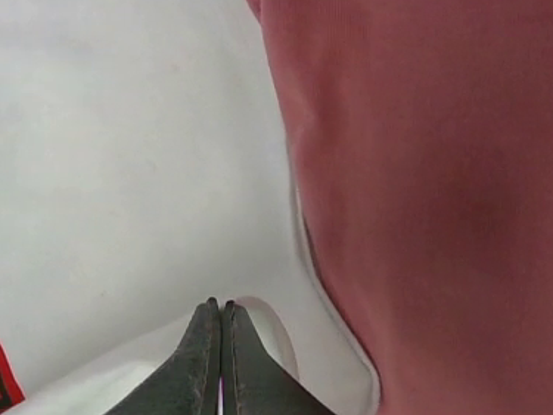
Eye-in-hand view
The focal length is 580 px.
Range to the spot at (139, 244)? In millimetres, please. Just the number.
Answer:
248
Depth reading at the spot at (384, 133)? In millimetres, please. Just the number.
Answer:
133
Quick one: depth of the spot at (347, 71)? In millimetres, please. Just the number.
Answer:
134
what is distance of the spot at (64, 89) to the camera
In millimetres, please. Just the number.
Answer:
248
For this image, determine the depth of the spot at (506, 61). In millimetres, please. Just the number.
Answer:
111
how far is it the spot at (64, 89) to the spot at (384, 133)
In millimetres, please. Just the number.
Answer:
168
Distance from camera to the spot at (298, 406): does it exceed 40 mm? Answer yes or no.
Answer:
yes
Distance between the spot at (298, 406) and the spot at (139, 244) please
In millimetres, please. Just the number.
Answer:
177
